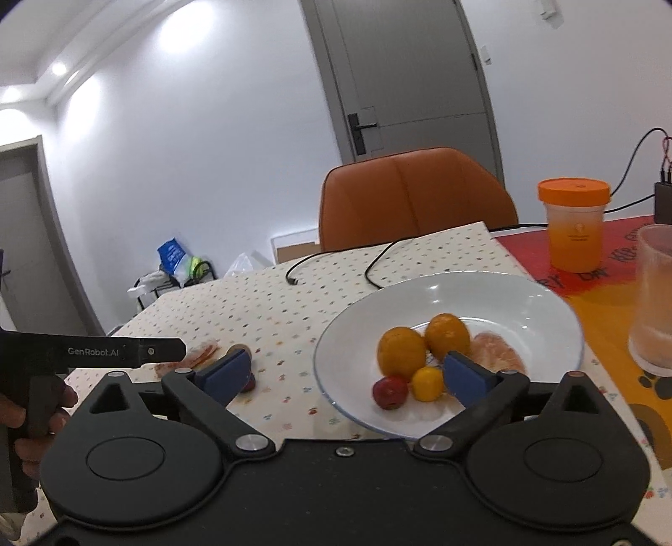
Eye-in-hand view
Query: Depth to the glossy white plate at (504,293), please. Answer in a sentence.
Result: The z-distance from the camera to the glossy white plate at (504,293) is 0.27 meters.
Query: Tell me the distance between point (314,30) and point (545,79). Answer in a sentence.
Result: distance from point (314,30) to point (545,79) is roughly 1.24 meters
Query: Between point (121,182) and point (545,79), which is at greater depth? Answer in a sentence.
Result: For point (121,182) versus point (545,79), the deeper object is point (121,182).
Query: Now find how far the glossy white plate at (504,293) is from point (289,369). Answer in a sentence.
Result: The distance separating point (289,369) and the glossy white plate at (504,293) is roughly 0.22 meters.
